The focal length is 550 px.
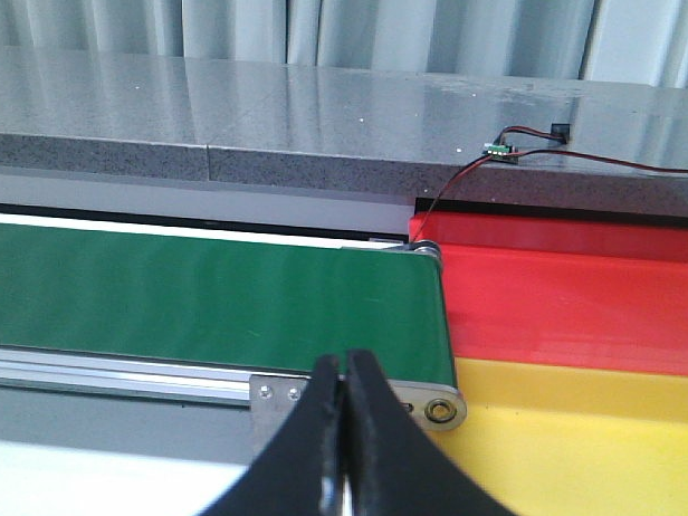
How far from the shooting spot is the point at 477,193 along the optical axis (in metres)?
0.555

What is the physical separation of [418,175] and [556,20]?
0.724 meters

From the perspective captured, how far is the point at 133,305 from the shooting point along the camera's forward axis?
1.126 ft

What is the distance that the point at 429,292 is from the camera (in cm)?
37.3

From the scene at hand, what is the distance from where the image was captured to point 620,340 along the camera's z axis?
1.469 feet

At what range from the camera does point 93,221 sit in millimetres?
623

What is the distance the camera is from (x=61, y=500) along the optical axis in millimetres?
298

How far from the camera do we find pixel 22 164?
1.945ft

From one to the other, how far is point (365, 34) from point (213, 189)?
69.7 centimetres

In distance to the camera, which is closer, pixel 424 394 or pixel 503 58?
pixel 424 394

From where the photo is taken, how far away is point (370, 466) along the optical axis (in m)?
0.074

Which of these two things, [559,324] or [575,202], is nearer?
[559,324]

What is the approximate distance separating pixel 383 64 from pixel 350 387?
44.60 inches

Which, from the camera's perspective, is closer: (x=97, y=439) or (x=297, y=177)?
(x=97, y=439)

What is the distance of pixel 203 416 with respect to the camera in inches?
13.78

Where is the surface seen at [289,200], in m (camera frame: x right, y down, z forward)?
(-0.059, -0.062, 0.592)

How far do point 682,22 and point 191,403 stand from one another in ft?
3.652

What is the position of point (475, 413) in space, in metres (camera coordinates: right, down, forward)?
(0.086, 0.102, 0.367)

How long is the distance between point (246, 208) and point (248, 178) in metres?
0.042

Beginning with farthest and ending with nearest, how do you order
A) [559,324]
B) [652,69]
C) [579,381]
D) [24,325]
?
[652,69]
[559,324]
[579,381]
[24,325]

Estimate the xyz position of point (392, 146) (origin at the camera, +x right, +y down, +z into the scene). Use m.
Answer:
(0.053, -0.121, 0.595)

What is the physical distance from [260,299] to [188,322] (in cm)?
4.9

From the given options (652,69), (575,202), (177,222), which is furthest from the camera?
(652,69)
